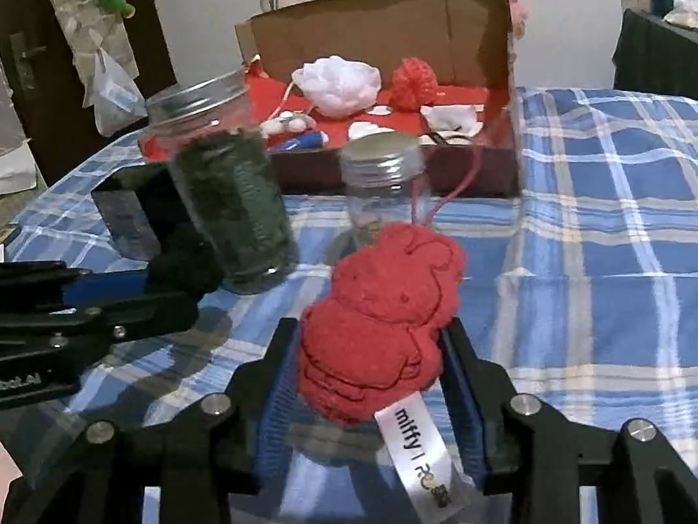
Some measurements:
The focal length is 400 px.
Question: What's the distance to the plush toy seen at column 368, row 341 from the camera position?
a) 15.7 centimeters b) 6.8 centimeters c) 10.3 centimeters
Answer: c

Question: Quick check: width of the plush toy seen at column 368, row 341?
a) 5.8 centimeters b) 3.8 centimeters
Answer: b

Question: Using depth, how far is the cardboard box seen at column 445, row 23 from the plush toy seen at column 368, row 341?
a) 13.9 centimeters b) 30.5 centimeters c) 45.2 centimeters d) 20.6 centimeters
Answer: c

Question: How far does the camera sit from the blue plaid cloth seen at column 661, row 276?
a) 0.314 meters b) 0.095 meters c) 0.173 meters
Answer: c

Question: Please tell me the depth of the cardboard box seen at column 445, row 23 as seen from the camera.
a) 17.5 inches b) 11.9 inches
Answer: a

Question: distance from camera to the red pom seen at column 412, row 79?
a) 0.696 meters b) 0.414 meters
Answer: b

